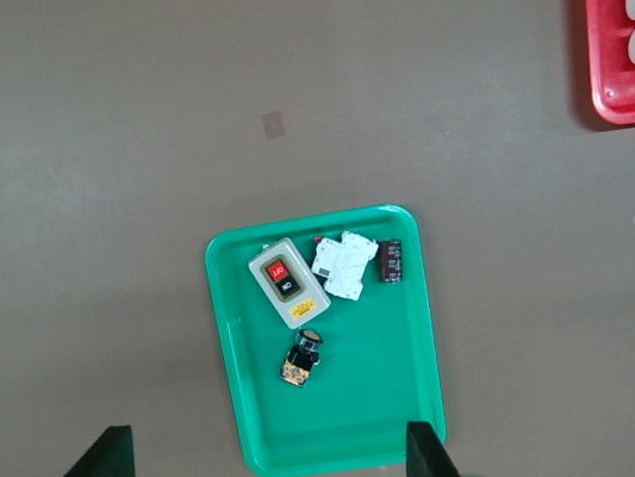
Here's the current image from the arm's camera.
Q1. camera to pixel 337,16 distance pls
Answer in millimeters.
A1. Estimated at 565 mm.

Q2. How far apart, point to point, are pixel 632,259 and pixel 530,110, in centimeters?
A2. I get 22.8 cm.

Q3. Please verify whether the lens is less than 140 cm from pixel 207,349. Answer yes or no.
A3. yes

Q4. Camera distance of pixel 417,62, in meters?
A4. Roughly 0.569 m from the viewpoint.

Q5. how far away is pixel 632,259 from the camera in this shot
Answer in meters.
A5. I'd say 0.589 m.

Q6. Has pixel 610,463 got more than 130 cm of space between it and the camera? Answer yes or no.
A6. no

